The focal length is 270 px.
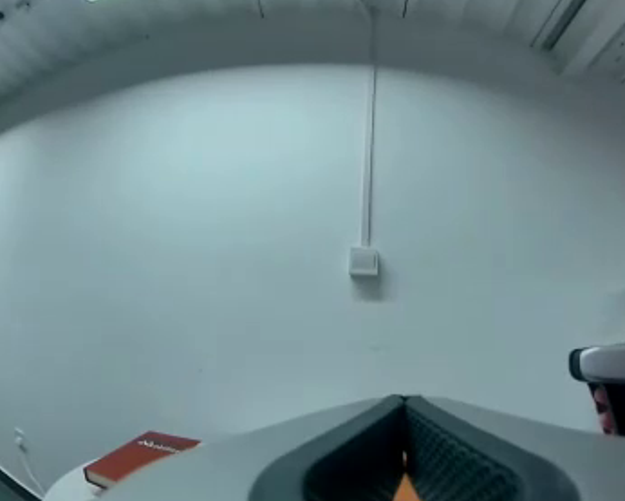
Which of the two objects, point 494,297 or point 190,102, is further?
point 190,102

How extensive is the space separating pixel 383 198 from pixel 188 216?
693 millimetres

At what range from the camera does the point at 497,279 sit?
2.487 feet

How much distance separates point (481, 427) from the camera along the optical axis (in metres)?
0.07

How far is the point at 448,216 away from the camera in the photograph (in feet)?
2.74

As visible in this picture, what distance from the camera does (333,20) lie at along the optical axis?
113.9 centimetres

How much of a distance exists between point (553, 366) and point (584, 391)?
0.645 ft

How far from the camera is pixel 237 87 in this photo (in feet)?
3.65

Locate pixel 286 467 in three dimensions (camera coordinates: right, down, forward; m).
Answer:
(-0.010, 0.058, 0.064)

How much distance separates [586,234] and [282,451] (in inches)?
49.07

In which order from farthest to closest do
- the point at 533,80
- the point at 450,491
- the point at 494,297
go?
the point at 533,80, the point at 494,297, the point at 450,491

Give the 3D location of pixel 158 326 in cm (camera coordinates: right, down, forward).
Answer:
(-54.9, 25.3, 93.2)

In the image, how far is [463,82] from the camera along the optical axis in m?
0.95

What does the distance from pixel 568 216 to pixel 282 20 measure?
1.60 meters

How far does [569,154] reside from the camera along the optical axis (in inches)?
31.46

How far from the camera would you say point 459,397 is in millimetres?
700

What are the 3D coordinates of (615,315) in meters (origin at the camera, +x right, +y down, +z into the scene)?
(1.150, 0.250, 0.623)

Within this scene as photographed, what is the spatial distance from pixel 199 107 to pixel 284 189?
58.1 cm

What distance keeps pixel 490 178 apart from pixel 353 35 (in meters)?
0.92

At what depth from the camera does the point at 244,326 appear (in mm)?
876

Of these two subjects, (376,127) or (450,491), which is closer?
(450,491)

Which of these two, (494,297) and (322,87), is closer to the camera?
(494,297)

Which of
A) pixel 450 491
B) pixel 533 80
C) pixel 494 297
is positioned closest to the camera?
pixel 450 491
